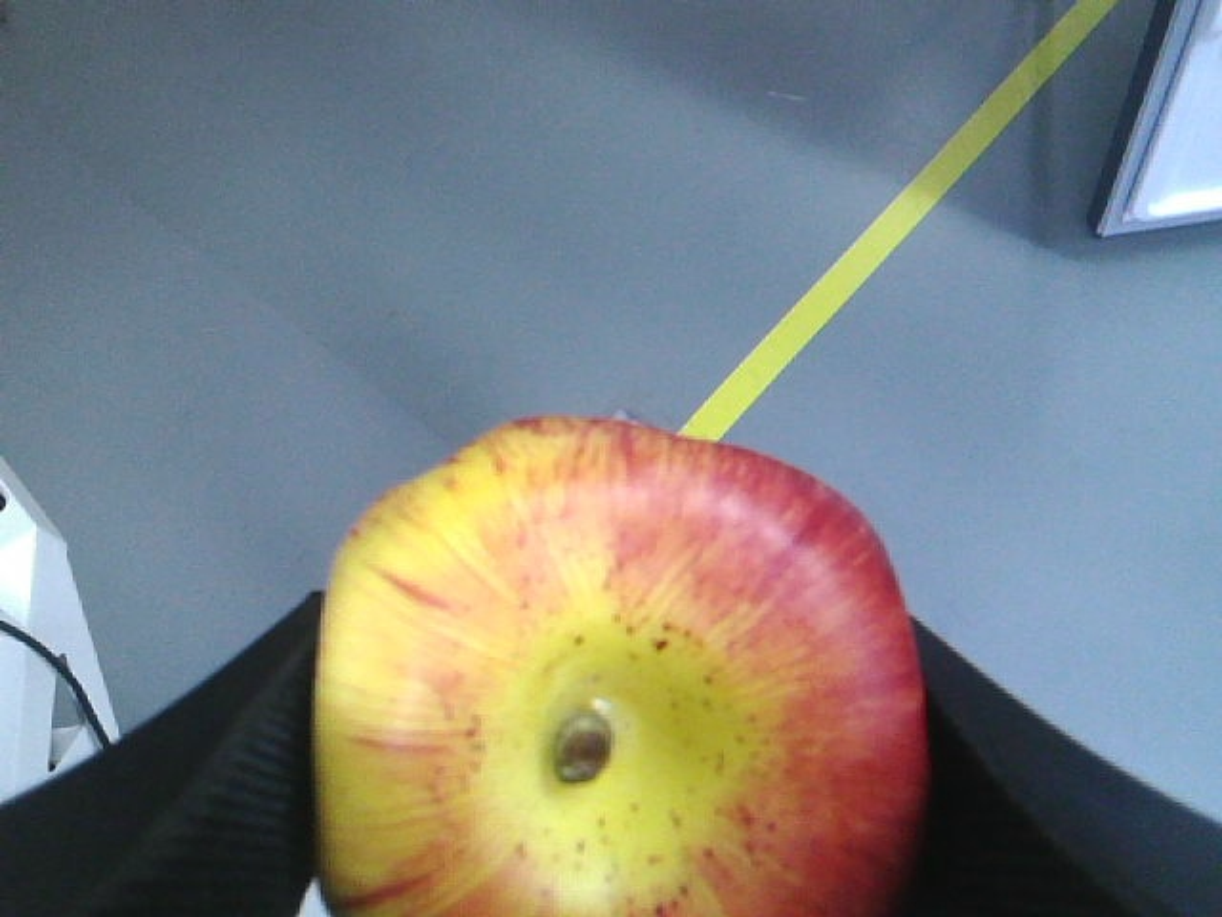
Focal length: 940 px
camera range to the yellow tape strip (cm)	130.1
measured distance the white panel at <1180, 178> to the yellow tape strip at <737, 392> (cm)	59.7
